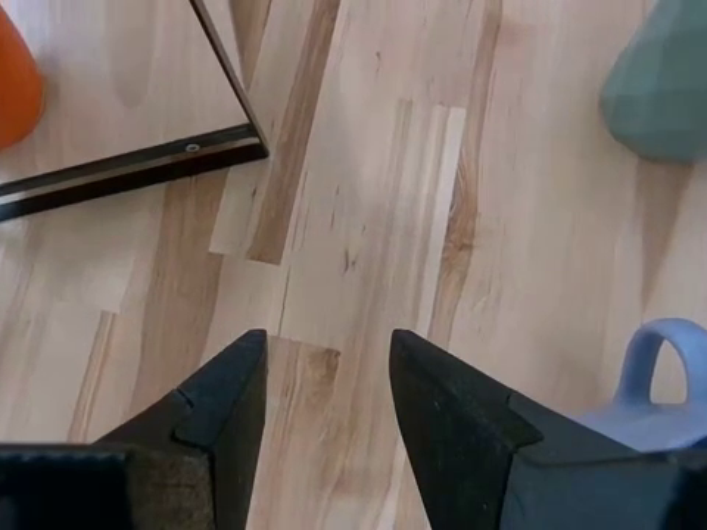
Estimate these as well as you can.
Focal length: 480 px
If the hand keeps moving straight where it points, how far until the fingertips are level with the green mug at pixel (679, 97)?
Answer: 12.7 cm
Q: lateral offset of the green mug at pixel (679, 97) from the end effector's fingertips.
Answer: 16.2 cm right
